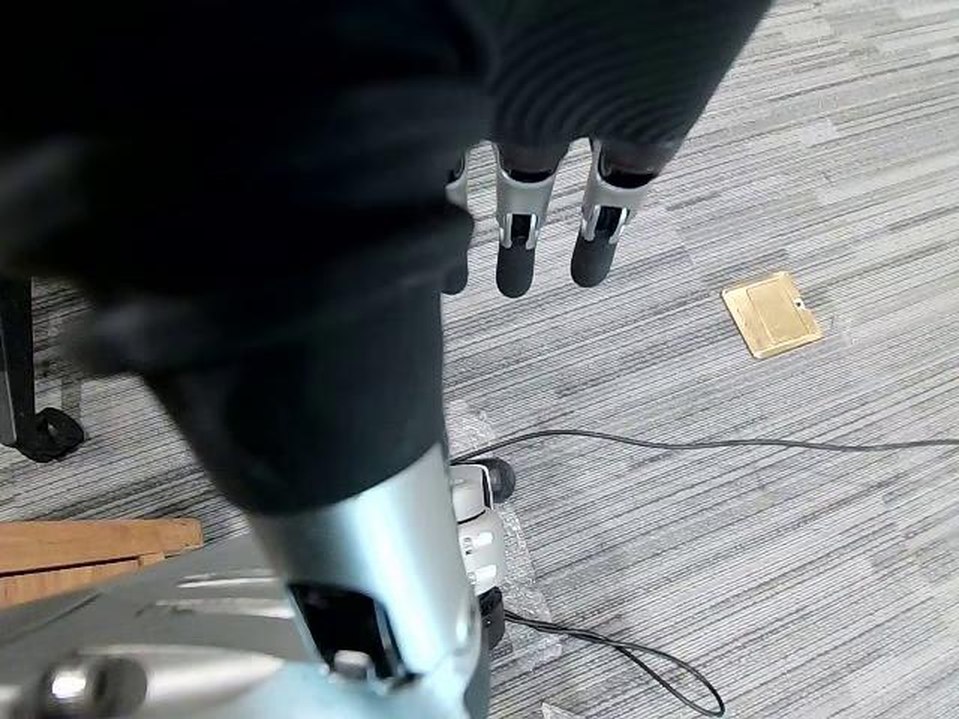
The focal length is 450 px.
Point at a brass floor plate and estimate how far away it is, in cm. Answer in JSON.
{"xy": [773, 321], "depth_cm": 72.2}
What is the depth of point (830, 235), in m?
0.764
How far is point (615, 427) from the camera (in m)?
0.674
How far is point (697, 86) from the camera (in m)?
0.075
